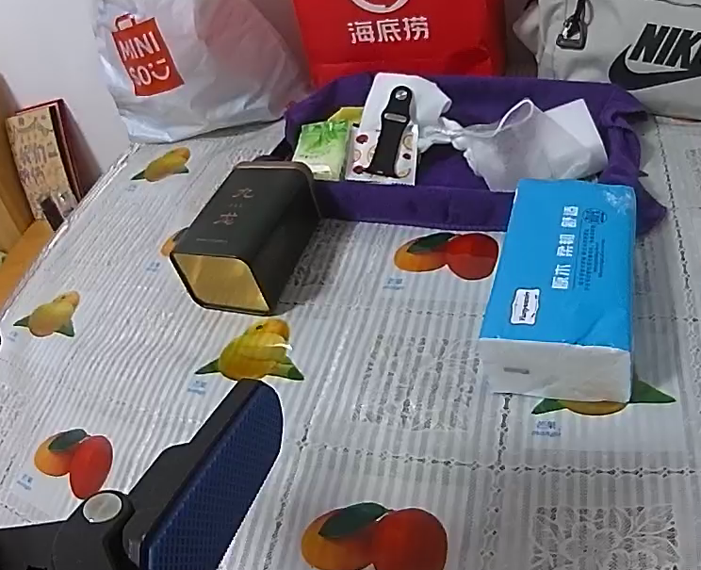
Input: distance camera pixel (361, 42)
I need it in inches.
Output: 24.7 inches
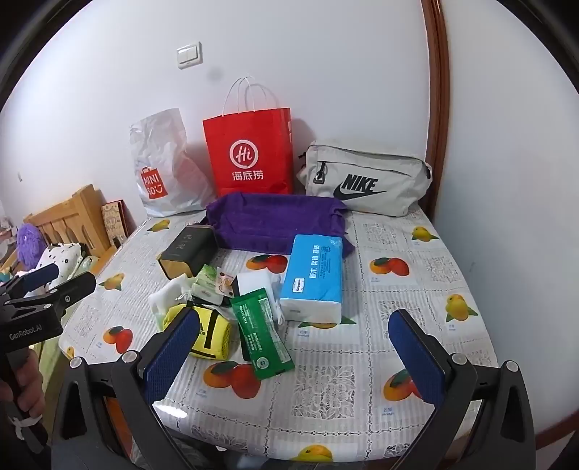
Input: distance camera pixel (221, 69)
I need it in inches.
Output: 20.2 inches
